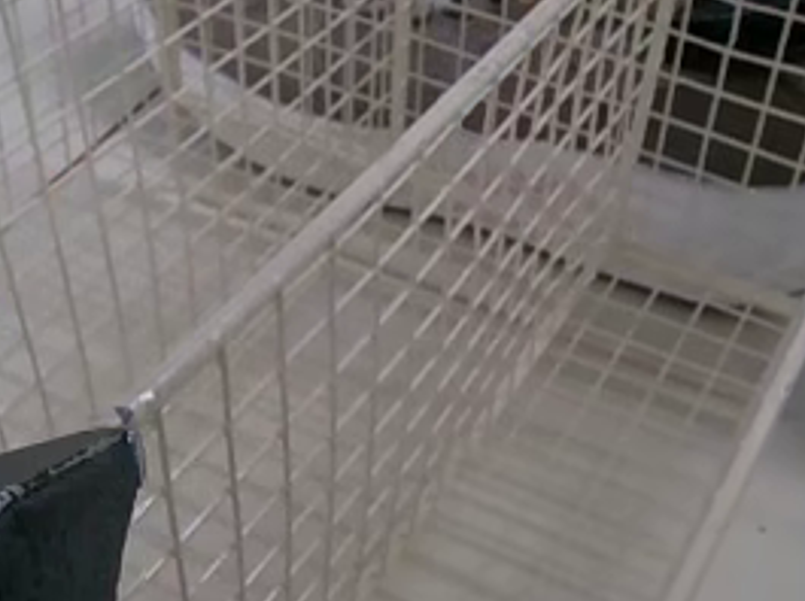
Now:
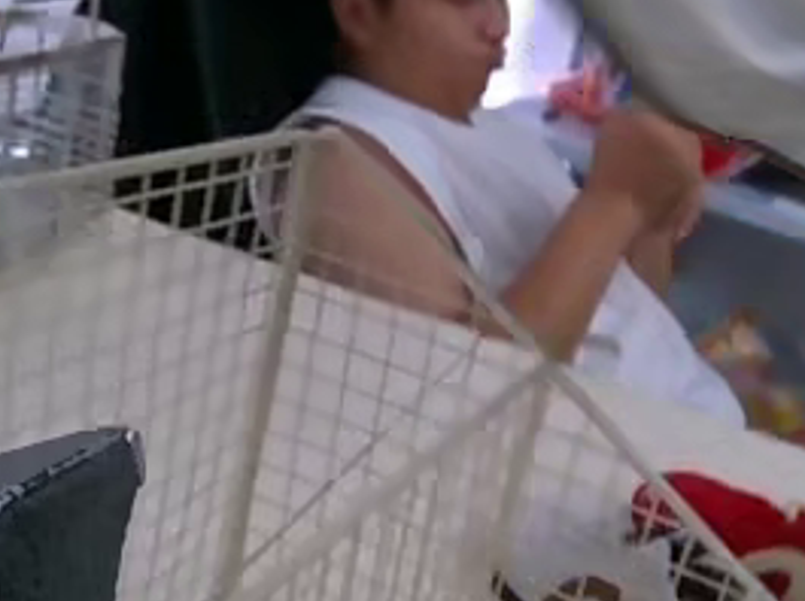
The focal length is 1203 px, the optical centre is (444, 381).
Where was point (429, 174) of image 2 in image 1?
out of view
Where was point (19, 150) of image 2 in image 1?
out of view
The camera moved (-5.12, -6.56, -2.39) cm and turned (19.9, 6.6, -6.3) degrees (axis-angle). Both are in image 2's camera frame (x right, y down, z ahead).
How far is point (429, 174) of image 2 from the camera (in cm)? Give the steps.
In image 1: out of view, so can't triangulate
Depth ≈ 100.8 cm
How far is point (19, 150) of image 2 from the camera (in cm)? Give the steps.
In image 1: out of view, so can't triangulate
Depth ≈ 72.4 cm
